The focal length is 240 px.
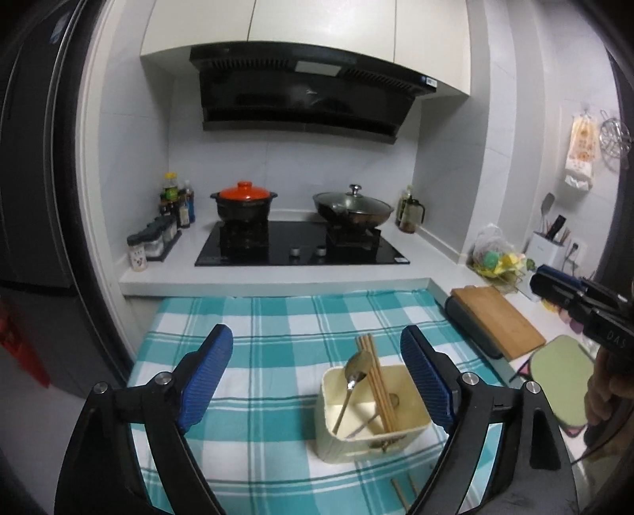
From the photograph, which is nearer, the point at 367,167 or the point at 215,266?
the point at 215,266

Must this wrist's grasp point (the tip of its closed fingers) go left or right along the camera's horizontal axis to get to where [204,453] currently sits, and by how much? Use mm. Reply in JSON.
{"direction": "left", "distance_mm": 181}

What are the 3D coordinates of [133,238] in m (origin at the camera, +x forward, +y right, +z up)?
(0.586, -0.546, 0.072)

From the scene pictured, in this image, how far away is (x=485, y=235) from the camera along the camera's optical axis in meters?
0.82

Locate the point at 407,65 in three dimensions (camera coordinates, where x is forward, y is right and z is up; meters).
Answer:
(0.609, 0.329, 0.697)

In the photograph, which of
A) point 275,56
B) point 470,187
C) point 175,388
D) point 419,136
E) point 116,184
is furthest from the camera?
point 419,136

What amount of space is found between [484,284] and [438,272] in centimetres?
20.1

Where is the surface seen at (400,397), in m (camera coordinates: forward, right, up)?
(0.376, 0.155, -0.245)

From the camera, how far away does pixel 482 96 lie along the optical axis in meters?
0.62

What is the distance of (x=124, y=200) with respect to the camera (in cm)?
58.8

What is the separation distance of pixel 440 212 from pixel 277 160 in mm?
793

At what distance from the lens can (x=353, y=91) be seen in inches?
31.14

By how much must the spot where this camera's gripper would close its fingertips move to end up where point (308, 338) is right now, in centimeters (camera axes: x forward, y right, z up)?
(43.5, -1.6, -14.7)

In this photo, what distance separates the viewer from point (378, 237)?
0.95 m

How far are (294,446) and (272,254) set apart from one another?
1.975ft

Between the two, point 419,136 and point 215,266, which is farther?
point 419,136

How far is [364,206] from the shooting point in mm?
859

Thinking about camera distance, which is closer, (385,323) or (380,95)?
(385,323)

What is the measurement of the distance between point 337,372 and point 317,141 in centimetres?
100.7

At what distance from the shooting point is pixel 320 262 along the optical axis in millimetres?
803

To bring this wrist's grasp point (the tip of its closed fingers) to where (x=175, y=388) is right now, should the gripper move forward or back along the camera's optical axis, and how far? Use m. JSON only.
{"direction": "back", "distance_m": 0.061}

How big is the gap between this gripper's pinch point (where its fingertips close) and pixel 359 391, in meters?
0.33

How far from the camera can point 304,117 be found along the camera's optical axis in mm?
893

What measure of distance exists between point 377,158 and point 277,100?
58.1 centimetres

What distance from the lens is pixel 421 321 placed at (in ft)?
2.14

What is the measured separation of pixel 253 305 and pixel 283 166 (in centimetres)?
70.3

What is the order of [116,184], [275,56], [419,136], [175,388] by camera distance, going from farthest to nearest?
[419,136]
[275,56]
[116,184]
[175,388]
